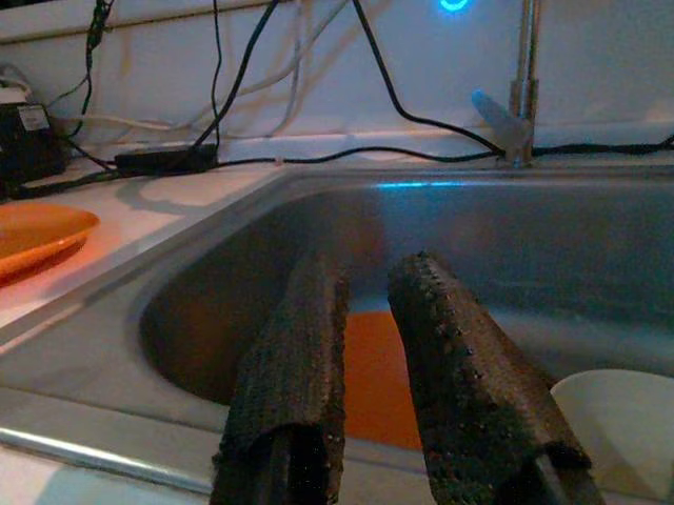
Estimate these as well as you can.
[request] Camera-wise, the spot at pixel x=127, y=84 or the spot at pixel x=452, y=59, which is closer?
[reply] The spot at pixel x=452, y=59
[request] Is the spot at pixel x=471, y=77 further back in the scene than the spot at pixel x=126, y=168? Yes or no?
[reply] No
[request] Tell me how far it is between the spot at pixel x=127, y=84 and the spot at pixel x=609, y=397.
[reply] About 67.7 cm
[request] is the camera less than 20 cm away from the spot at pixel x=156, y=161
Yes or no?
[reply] No
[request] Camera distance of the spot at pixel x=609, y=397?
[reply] About 31.3 cm
